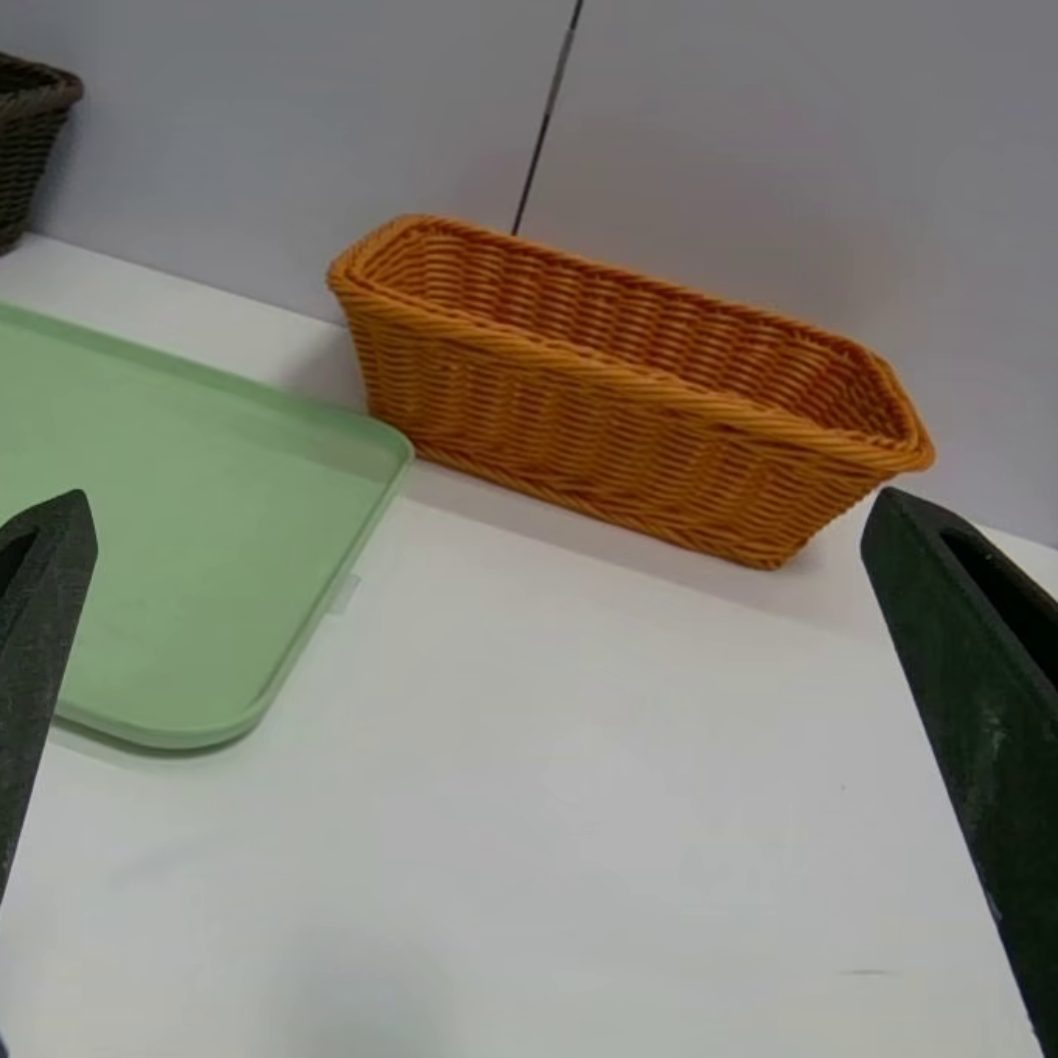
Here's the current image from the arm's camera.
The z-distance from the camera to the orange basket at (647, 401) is 0.448 m.
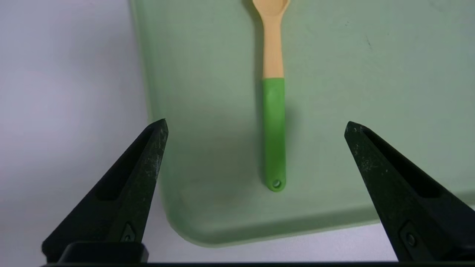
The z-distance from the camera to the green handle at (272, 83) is 0.154 m.
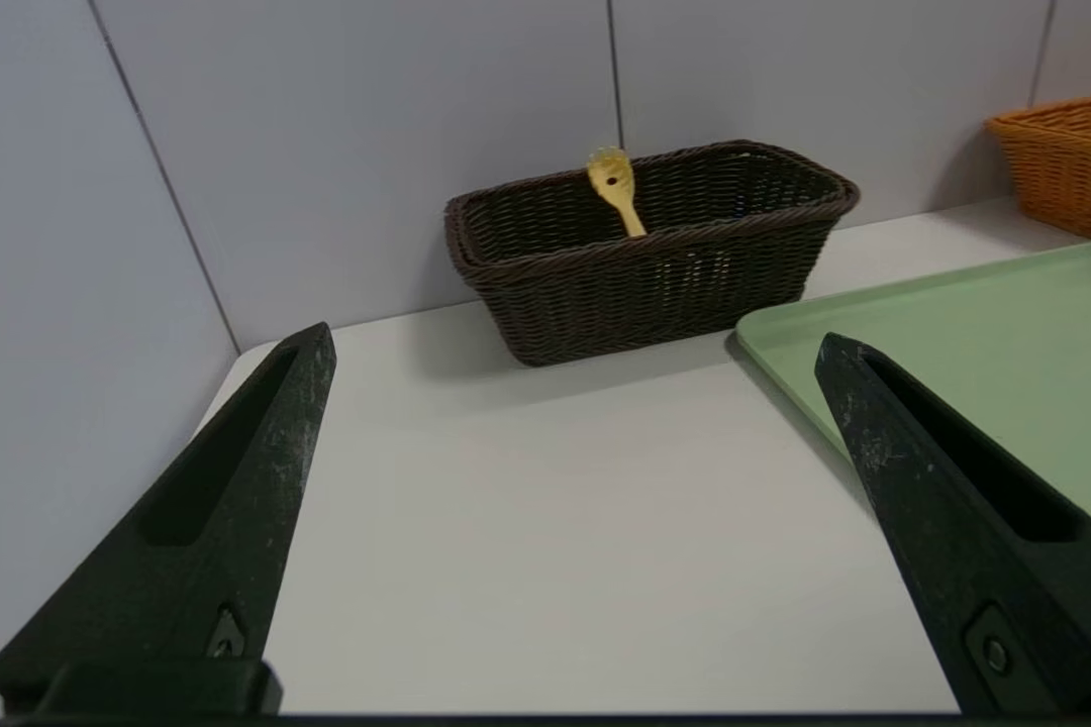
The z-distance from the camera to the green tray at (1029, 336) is 0.429 m.
